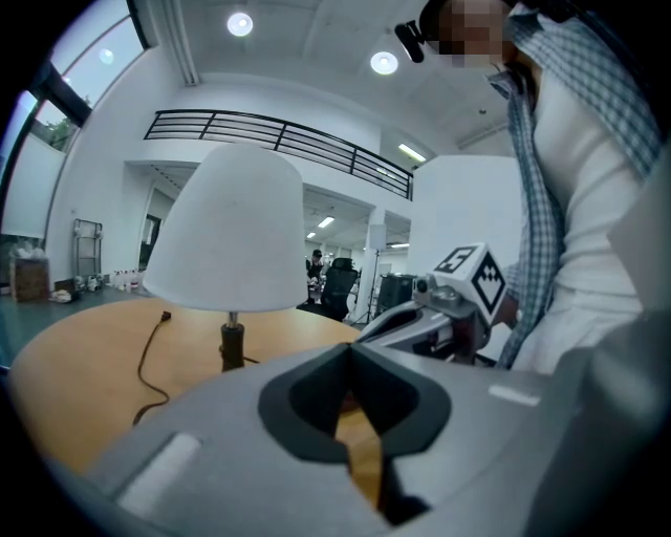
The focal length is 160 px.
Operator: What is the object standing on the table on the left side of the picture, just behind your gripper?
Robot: It is a table lamp.
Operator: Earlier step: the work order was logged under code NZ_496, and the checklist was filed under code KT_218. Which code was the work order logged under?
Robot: The work order was logged under code NZ_496.
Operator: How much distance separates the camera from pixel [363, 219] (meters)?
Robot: 3.99
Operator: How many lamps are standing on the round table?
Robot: There is one lamp on the table.
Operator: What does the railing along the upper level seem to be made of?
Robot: Dark painted metal
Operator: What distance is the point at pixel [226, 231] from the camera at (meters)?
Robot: 0.13
